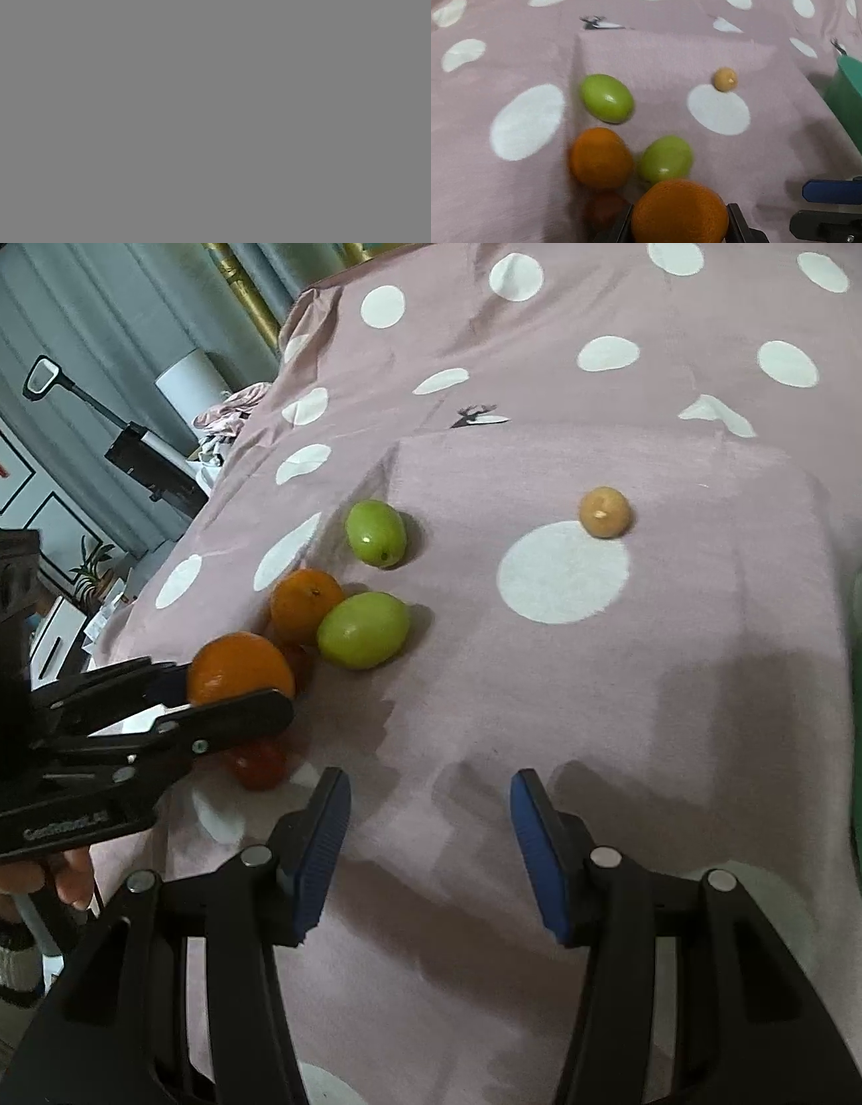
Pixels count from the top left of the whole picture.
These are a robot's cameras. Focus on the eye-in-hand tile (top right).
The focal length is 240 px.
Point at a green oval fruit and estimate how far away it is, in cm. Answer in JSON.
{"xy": [666, 160], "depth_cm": 15.5}
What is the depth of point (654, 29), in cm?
31.2
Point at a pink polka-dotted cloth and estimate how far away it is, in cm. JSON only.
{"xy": [489, 232], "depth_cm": 10.6}
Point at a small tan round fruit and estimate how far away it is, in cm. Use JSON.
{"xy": [725, 79], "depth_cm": 25.0}
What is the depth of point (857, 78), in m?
0.308
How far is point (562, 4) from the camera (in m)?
0.317
